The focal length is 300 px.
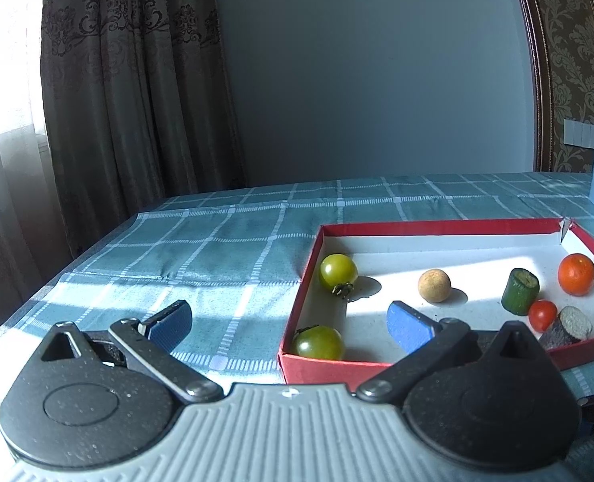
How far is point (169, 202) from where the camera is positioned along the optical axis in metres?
0.631

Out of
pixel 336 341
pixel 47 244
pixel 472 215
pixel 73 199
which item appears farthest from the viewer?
pixel 73 199

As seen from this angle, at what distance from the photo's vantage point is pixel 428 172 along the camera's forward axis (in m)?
1.064

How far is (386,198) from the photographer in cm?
46.9

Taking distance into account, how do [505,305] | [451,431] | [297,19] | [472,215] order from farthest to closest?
[297,19]
[472,215]
[505,305]
[451,431]

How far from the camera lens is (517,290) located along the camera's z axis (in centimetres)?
19.4

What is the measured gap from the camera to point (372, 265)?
0.991 ft

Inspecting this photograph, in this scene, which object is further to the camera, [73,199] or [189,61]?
[189,61]

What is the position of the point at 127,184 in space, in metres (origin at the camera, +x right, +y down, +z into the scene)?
(-0.500, -0.162, 0.766)

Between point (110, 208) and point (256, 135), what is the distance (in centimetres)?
72.1

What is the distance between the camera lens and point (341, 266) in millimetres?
256

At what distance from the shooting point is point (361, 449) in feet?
0.143

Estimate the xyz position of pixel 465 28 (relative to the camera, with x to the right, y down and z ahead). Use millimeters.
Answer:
(622, -764, 750)

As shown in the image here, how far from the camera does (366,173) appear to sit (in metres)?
1.161

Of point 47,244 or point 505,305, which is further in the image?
point 47,244

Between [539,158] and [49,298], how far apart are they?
1.331 metres

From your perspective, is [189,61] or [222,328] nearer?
[222,328]

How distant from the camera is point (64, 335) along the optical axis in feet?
0.248

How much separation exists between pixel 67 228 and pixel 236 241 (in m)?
0.530

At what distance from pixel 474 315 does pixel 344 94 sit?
1.047 metres

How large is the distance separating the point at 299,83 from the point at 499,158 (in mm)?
847

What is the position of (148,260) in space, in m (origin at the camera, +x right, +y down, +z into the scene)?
(-0.201, 0.028, 0.368)

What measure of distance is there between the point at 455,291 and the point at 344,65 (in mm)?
1040
